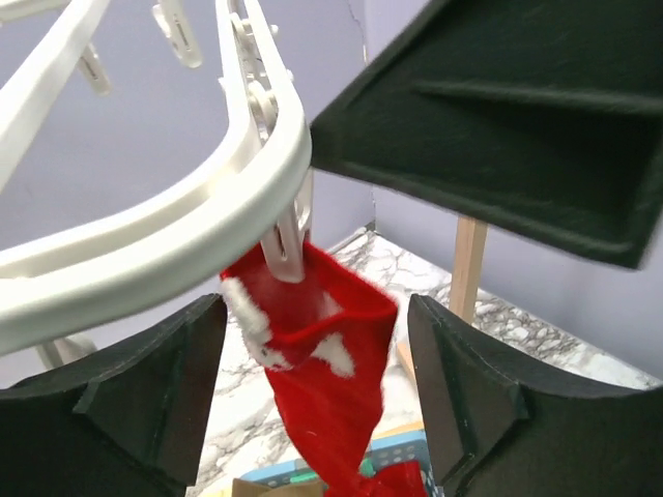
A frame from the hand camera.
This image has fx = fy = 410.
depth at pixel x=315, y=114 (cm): 68.0
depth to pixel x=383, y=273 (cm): 75.7
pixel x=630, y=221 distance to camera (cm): 6.9
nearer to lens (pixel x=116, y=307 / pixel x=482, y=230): pixel x=116, y=307
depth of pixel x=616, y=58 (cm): 6.8
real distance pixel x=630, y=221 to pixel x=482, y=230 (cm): 26.5
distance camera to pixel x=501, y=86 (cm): 7.9
